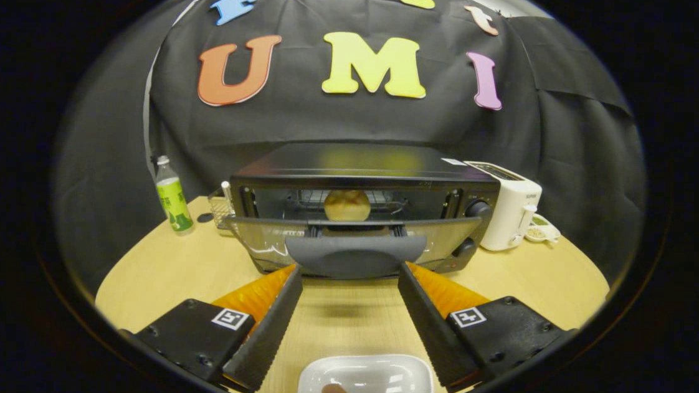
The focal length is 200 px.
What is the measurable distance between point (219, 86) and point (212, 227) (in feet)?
1.670

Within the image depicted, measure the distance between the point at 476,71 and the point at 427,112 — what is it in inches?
14.02

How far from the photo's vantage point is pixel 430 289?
0.101 metres

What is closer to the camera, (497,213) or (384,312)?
(384,312)

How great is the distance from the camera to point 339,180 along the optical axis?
19.6 centimetres

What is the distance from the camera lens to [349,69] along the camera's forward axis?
524 mm

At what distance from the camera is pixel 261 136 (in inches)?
21.30

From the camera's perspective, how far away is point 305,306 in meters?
0.232

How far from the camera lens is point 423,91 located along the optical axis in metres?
0.559

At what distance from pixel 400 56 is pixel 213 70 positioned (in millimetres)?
650

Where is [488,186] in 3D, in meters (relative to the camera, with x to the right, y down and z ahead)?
(0.164, -0.013, 0.202)

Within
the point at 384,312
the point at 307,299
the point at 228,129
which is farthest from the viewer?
the point at 228,129

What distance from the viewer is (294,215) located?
1.245ft

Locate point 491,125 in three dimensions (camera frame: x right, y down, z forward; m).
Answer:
(0.562, -0.320, 0.614)

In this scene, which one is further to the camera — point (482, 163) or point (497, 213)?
point (482, 163)

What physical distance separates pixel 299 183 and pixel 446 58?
790mm

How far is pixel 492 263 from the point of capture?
0.953ft

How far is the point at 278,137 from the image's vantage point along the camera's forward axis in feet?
1.805

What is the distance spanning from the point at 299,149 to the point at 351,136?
27.8 cm

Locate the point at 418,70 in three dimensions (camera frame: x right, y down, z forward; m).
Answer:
(0.236, -0.497, 0.541)

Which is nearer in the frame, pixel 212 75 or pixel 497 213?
pixel 497 213

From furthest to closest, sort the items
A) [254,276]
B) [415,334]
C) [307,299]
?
1. [254,276]
2. [307,299]
3. [415,334]
